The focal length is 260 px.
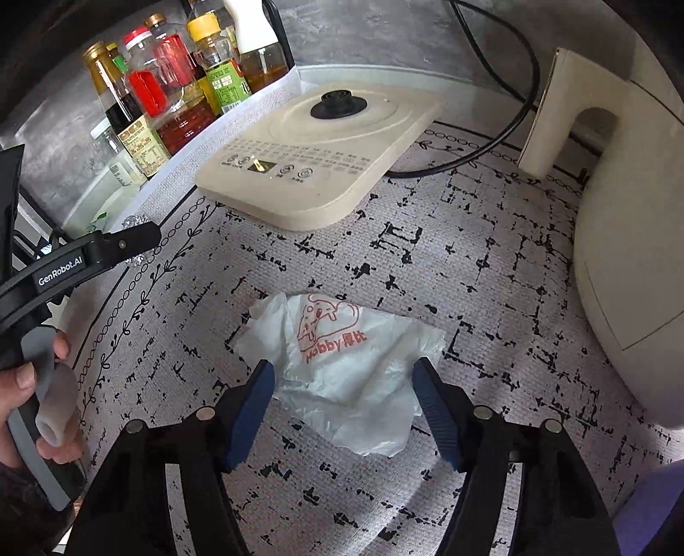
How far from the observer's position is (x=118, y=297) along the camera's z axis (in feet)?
0.62

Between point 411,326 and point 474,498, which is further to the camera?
point 411,326

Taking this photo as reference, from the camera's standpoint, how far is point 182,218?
0.22m

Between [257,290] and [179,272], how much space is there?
0.08 metres

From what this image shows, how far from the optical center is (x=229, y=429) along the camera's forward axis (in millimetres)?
67

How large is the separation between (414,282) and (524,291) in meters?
0.07

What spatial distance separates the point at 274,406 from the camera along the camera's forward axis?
12.6 centimetres

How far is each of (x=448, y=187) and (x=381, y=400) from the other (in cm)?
15.8

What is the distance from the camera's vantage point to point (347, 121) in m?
0.20

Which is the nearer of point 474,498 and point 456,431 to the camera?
point 474,498

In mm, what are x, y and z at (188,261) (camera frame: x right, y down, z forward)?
(-125, -26, 187)

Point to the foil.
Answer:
(135, 223)

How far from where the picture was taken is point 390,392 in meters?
0.11

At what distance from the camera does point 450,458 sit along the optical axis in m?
0.07

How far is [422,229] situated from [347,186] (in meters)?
0.06

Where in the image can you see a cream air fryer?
[633,214]

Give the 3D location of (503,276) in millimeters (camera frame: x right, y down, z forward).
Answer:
(97, -10, 137)

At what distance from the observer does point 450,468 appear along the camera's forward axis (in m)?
0.10

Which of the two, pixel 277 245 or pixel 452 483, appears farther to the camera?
pixel 277 245
